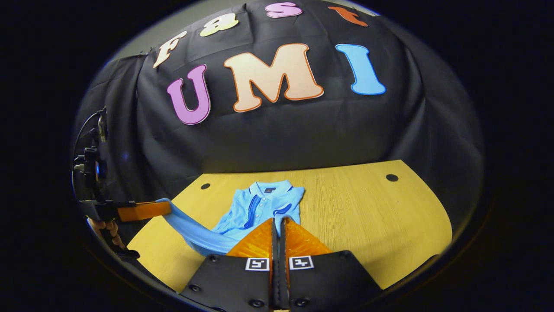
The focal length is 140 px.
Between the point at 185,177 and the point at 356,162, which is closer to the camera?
the point at 356,162

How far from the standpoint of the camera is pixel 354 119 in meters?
0.469

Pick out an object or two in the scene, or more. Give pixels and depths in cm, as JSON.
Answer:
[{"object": "wooden table", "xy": [368, 208], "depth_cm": 31.8}, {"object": "light blue polo shirt", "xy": [263, 208], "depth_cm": 42.4}]

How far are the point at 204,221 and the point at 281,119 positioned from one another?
0.512 meters

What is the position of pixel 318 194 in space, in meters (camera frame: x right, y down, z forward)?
(0.139, 0.132, 0.439)

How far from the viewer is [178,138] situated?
57.6cm

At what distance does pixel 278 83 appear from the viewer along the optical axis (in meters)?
0.454

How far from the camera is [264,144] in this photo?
586 millimetres

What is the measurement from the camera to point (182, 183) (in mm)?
738

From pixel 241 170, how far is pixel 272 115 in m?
0.346

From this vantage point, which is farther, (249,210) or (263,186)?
(263,186)

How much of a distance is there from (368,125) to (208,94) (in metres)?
0.694

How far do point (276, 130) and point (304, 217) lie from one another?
381 millimetres

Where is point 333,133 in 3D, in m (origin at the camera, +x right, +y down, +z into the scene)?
(0.221, -0.118, 0.513)

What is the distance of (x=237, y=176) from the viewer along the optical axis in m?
0.664

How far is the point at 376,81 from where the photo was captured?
0.371 metres

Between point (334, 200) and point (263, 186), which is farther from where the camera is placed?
point (263, 186)

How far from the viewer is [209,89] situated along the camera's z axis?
0.485 m
